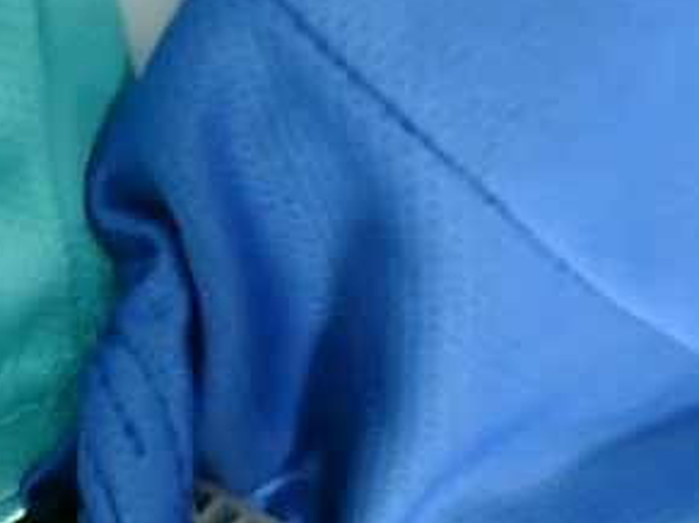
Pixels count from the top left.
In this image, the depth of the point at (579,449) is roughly 5 in.
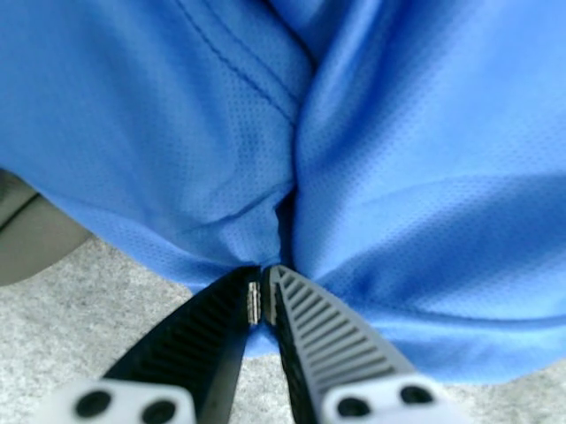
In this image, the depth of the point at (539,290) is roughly 5 in.
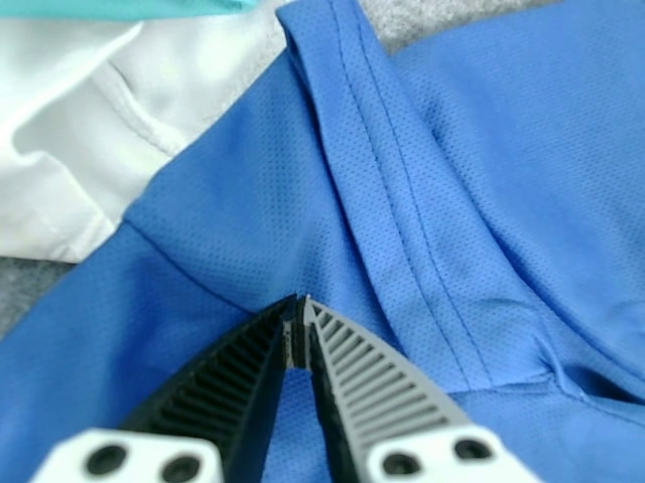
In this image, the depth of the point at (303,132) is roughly 5 in.
